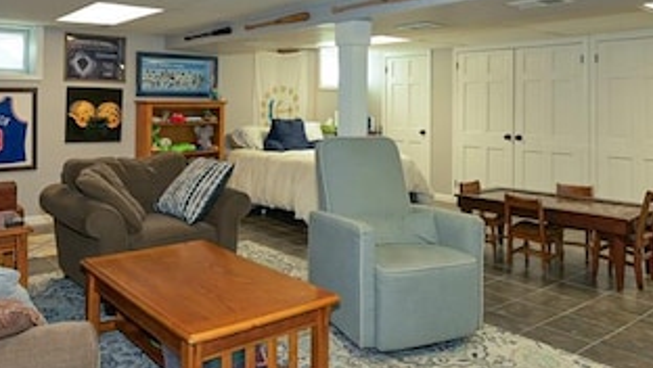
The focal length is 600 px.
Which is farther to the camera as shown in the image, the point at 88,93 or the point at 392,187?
the point at 88,93

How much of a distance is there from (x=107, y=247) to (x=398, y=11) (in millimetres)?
2679

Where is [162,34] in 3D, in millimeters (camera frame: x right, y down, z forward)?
(-1944, -1757, 6965)

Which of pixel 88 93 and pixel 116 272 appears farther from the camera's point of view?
pixel 88 93

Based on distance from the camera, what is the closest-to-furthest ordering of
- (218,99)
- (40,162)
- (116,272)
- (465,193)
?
(116,272)
(465,193)
(40,162)
(218,99)

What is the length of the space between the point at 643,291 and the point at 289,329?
3013mm

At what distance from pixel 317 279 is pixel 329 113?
6.05 metres

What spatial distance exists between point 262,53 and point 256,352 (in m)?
6.16

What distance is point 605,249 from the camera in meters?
5.32

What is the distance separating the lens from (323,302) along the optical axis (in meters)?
2.55

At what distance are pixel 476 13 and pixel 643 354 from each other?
256cm

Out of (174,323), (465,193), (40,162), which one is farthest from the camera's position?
(40,162)

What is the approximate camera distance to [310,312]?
100 inches

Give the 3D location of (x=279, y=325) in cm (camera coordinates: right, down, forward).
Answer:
(-20, 58, 245)

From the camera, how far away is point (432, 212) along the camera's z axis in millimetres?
3630

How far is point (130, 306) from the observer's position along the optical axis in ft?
8.49

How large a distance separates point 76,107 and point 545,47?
17.5 ft

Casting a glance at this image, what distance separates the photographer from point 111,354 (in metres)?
3.05

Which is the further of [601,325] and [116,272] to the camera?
[601,325]

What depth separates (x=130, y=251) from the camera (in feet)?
11.5

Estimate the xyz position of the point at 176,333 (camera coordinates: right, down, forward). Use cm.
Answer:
(-55, 55, 217)

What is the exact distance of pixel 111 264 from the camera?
3064mm

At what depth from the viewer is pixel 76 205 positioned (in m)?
3.79
